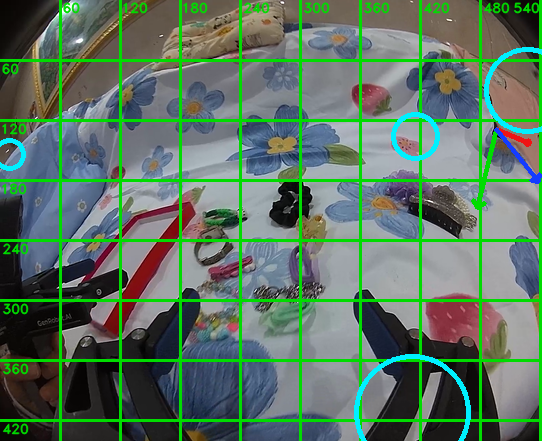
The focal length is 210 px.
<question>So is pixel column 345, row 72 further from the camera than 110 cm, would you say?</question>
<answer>no</answer>
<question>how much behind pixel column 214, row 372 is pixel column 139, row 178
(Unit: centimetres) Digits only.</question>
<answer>47.6</answer>
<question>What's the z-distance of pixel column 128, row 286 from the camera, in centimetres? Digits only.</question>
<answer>23.4</answer>
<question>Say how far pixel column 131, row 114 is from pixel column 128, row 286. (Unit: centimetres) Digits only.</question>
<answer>61.5</answer>
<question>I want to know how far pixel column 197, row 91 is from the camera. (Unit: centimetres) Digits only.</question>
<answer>51.2</answer>
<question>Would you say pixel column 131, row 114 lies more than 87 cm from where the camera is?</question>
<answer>no</answer>
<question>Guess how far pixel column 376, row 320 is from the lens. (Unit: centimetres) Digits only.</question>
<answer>7.7</answer>
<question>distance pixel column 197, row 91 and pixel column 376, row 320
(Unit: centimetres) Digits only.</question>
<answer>66.6</answer>
